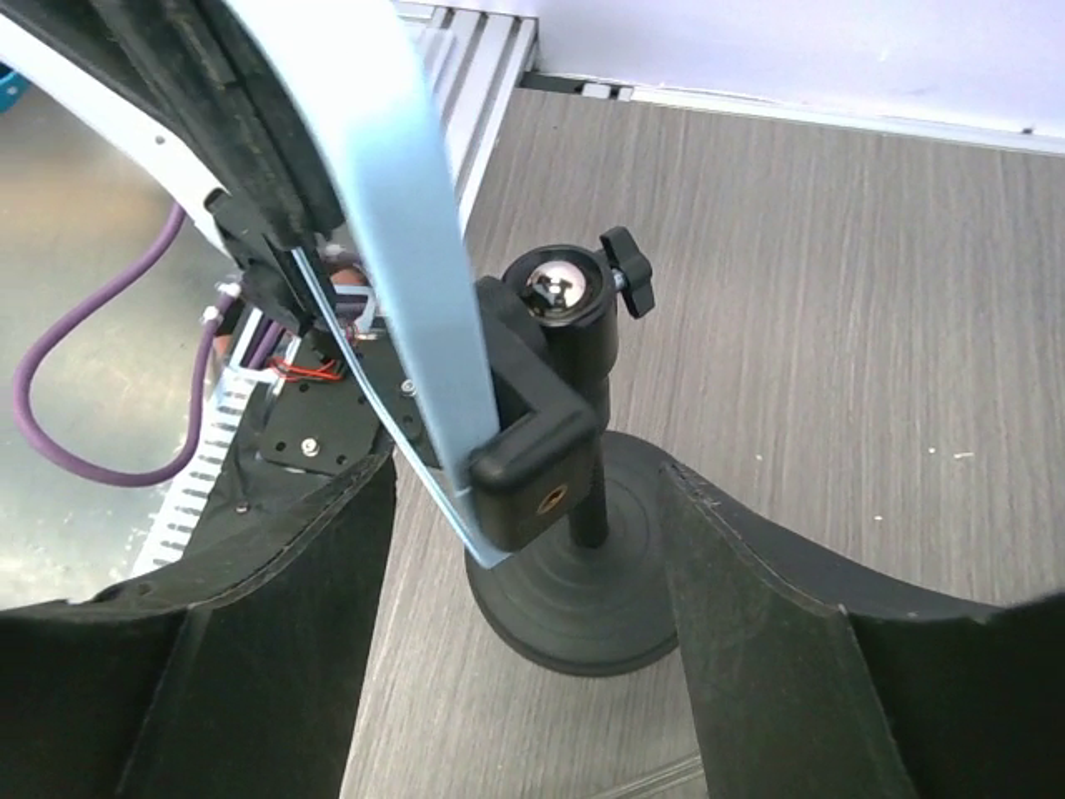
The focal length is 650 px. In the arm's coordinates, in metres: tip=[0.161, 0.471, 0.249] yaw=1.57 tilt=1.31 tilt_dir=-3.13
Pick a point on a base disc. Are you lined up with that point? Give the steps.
Base disc: at (583, 611)
Going straight down, the gripper lands at: (522, 477)
Error right in the image ≈ 0.022 m
Error up in the image ≈ -0.006 m
Image right, in the arm's axes = (cos(yaw), sin(yaw)) = (cos(1.57), sin(1.57)) = (0.001, 1.000)
Image up, in the arm's axes = (-sin(yaw), cos(yaw)) = (-1.000, 0.001)
Move = error right × image right + error up × image up = 0.022 × (0.001, 1.000) + (-0.006) × (-1.000, 0.001) = (0.006, 0.022) m
New position = tip + move = (0.161, 0.471) + (0.006, 0.022) = (0.167, 0.493) m
Distance to move = √(0.006² + 0.022²) = 0.023 m
Lined up (within 0.02 m)? 0.023 ≥ 0.02, so no
